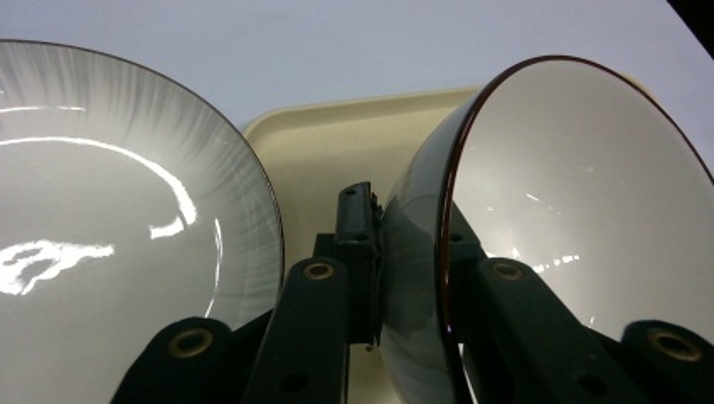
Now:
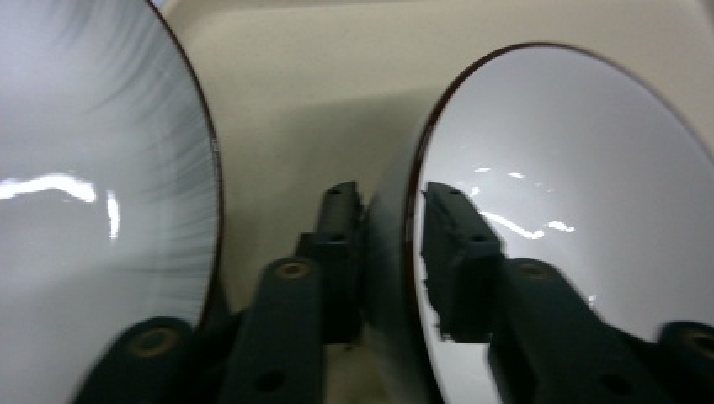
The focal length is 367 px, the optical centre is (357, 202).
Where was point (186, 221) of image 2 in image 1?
[261, 264]
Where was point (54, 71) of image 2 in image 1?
[183, 175]
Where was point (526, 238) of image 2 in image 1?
hidden
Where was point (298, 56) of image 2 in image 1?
[325, 156]
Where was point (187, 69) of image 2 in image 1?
[264, 174]
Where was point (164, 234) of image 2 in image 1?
[246, 272]
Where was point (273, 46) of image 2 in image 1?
[308, 150]
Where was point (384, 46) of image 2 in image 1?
[383, 145]
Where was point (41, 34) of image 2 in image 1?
[177, 154]
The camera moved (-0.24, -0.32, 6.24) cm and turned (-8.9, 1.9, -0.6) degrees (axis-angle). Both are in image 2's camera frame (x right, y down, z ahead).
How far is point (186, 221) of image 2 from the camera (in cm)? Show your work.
In image 1: (261, 264)
Lens distortion: small
Corrected for the turn = (261, 264) rotated by (8.9, -1.9, 0.6) degrees = (249, 206)
Disparity in x = 249 − 186 = 63 px
Pixels from centre = 249 − 357 = -108 px
Depth = (focal length × move right − pixels from centre × move ahead) / disparity = (367 × (-0.24) − (-108) × 6.24) / 63 = (-88.08 − (-673.92)) / 63 = 585.84 / 63 = 9.3 cm
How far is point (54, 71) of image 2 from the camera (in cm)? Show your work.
In image 1: (183, 175)
Lens distortion: small
Corrected for the turn = (183, 175) rotated by (8.9, -1.9, 0.6) degrees = (164, 114)
Disparity in x = 164 − 54 = 110 px
Pixels from centre = 164 − 357 = -193 px
Depth = (focal length × move right − pixels from centre × move ahead) / disparity = (367 × (-0.24) − (-193) × 6.24) / 110 = (-88.08 − (-1204.32)) / 110 = 1116.24 / 110 = 10.1 cm
